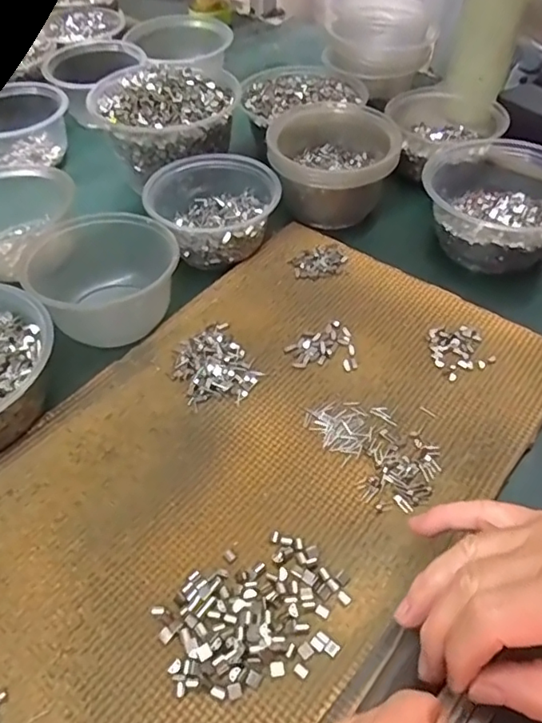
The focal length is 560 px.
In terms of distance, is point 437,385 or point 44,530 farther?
point 437,385

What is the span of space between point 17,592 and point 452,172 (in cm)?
48.2

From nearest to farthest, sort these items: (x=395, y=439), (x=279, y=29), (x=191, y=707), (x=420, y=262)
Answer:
1. (x=191, y=707)
2. (x=395, y=439)
3. (x=420, y=262)
4. (x=279, y=29)

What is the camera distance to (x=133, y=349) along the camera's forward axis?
0.420m

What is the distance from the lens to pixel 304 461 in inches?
13.88

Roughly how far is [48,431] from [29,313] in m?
0.081

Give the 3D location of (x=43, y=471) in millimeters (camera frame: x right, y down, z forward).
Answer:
(-144, 70, 353)

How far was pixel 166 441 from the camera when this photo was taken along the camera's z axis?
0.368m

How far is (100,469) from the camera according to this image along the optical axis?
35.6 cm

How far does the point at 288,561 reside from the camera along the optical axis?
1.013 ft

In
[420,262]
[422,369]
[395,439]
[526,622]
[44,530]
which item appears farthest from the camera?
[420,262]

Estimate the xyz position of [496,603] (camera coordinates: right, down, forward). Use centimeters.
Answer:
(8.8, 9.5, 21.8)

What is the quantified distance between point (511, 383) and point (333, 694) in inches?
9.08

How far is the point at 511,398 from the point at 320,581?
18.2 centimetres

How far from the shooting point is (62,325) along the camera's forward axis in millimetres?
413

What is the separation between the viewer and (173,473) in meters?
0.351

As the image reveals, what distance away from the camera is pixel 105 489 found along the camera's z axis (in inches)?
13.53

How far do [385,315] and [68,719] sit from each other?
0.324m

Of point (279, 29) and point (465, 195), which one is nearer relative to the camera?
point (465, 195)

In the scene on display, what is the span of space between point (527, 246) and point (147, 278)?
0.307 m

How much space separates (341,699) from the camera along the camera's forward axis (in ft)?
0.873

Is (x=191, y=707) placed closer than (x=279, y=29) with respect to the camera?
Yes

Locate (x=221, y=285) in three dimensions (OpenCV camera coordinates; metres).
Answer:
(-0.041, -0.062, 0.460)
